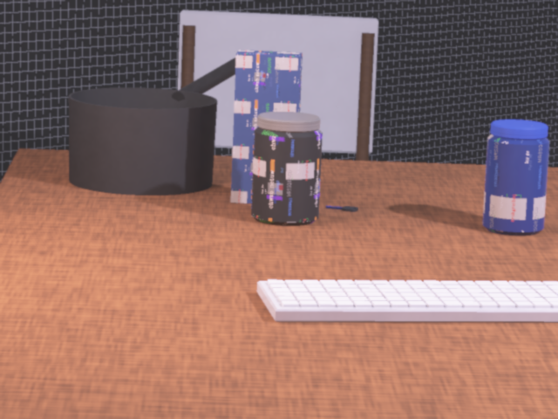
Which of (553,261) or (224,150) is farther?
(224,150)

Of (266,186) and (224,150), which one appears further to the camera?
(224,150)

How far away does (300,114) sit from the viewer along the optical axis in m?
2.79

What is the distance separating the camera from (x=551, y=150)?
781.5cm

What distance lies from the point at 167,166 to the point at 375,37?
1859 millimetres

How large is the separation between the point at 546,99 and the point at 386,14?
0.90 m

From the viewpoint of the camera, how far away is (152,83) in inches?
254.87

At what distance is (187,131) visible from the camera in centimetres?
292.9

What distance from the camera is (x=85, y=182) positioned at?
9.677 ft

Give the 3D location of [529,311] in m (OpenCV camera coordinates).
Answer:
(0.260, 0.105, 2.309)

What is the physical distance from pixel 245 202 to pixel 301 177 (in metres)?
0.17

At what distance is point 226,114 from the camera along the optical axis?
4.76 m

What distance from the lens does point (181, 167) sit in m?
2.93

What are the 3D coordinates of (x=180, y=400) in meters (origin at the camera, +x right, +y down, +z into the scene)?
(-0.087, 0.169, 1.972)

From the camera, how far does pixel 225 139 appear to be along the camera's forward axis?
477.0 cm

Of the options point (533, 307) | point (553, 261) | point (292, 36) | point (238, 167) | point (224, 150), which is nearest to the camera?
point (533, 307)

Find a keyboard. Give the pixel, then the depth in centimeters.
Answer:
(411, 301), 231.1 centimeters

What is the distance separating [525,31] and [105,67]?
1853mm
